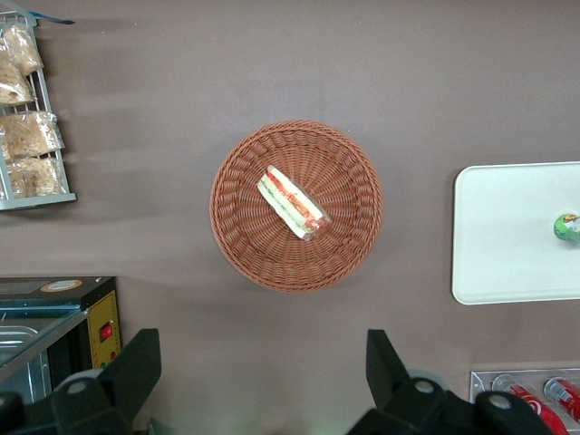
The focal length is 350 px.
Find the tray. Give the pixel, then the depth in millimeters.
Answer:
[507,236], 637 millimeters

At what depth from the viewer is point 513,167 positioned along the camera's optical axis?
2.010 ft

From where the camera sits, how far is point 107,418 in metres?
0.081

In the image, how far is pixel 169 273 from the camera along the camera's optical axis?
0.637 m

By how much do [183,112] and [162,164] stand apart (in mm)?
95

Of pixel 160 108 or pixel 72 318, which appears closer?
pixel 72 318

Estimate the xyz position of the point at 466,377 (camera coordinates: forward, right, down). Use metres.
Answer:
(0.681, 0.339, 0.303)

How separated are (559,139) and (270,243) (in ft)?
1.761

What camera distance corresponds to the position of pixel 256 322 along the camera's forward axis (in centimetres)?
65.3

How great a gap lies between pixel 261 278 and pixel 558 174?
0.553 m

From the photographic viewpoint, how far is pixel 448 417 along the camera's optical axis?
9.4 cm

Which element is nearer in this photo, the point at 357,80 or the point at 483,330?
the point at 357,80

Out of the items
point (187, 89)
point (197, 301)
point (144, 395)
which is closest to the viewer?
point (144, 395)

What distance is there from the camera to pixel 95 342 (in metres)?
0.568

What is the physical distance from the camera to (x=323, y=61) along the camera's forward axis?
1.919ft

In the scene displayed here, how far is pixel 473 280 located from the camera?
648 millimetres

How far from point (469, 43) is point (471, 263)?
1.244 ft

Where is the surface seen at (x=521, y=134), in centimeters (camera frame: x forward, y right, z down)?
(60.8, 39.8, -15.3)
